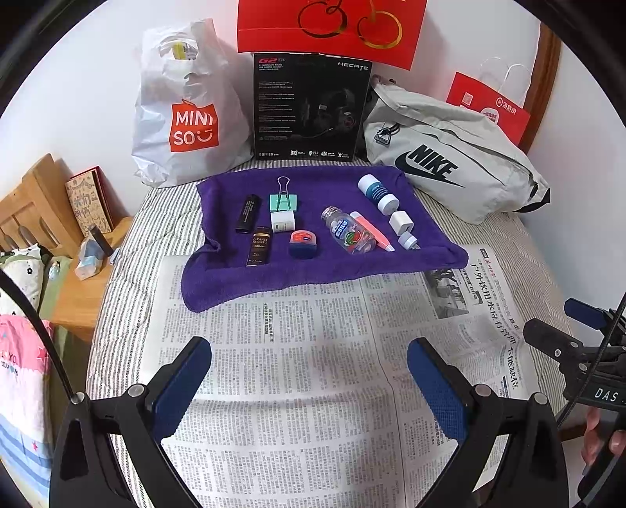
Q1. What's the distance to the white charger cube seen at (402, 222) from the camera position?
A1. 33.6 centimeters

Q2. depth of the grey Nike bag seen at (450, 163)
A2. 35.5 centimeters

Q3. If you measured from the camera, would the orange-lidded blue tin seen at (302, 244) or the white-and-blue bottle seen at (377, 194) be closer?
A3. the orange-lidded blue tin

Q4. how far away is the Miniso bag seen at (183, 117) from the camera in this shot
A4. 28.6 centimeters

